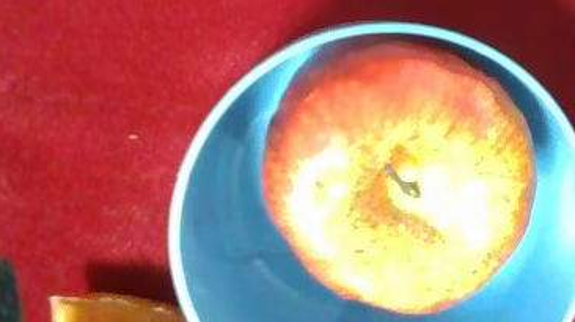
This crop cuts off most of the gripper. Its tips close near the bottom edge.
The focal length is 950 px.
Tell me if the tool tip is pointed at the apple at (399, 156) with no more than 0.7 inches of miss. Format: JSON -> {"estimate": false}
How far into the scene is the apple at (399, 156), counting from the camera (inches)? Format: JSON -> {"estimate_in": 9.2}
